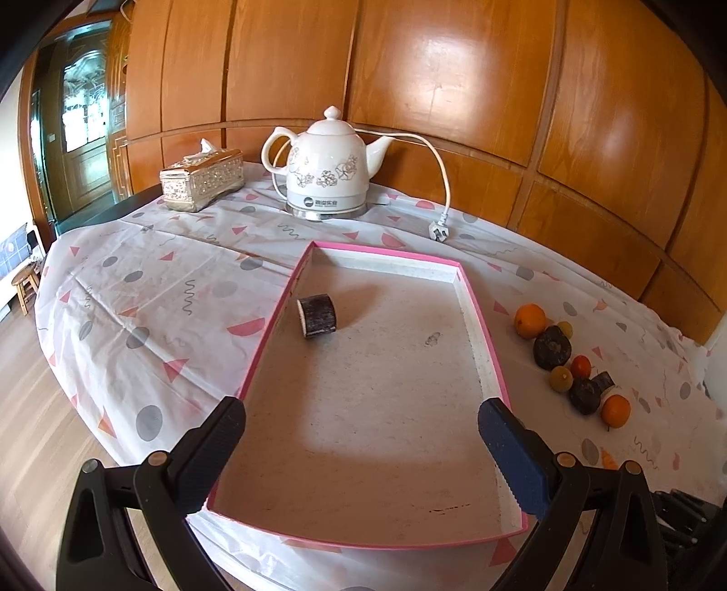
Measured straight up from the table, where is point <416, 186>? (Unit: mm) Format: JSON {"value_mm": 50}
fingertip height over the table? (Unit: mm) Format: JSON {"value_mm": 75}
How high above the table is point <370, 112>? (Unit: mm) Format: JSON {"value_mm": 191}
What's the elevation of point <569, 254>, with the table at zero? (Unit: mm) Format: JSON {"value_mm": 27}
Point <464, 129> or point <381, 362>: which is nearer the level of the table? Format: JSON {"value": "point <381, 362>"}
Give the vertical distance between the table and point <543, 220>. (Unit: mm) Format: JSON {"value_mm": 70}
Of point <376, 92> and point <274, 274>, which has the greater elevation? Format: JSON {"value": "point <376, 92>"}
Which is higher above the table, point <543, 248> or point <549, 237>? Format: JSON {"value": "point <549, 237>"}
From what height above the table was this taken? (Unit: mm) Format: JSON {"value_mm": 188}
